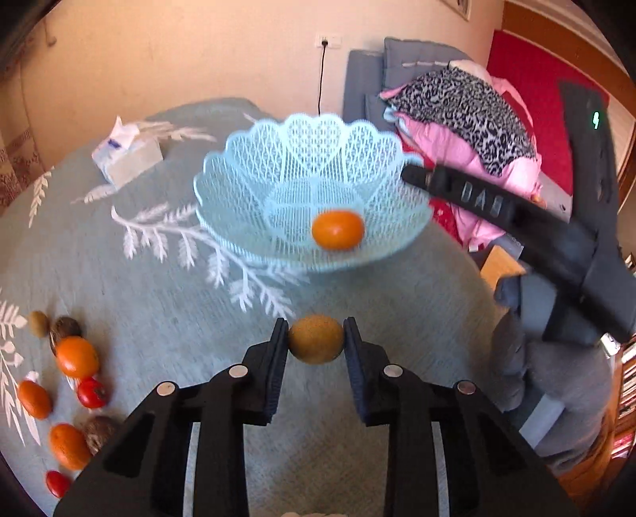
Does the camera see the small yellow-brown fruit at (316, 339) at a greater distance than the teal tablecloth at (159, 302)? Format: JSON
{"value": false}
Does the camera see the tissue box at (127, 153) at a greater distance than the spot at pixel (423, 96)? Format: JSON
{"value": false}
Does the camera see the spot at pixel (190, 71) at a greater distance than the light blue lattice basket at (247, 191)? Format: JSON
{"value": true}
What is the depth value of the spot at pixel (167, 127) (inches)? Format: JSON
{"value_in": 14.4}
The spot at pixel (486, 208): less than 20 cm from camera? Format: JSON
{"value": true}
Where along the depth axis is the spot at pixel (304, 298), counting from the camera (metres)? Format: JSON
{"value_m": 0.190}
